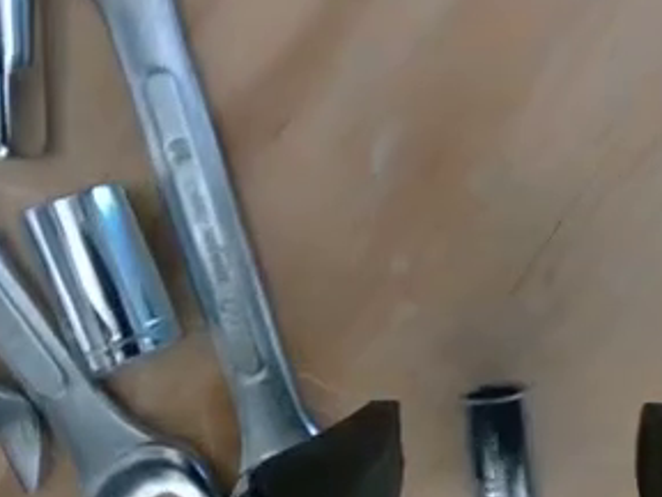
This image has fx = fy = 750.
Along the viewing direction, how far away is the point at (189,70)? A rough figure will do. Say it as you would aloud. -> Twelve centimetres.
I'd like to know the distance between the point at (189,70) and the point at (21,442). A rough figure will do. Say it as you would aloud. -> Seven centimetres.
How much is the distance from the point at (47,408) to the point at (536,291)? A rough figure will do. Say it as you would aloud. -> Eight centimetres.
What's the straight distance from the point at (189,371) over to the point at (660,35)? A rough figure will do. Say it as you would aloud. -> Nine centimetres.
what depth is the point at (536,291) at
A rough figure will do. Say it as you would aloud. -> Twelve centimetres.
From this vantage point, how far off is the point at (21,442)? A rough figure will do. Say it as you would aloud. -> Thirteen centimetres.
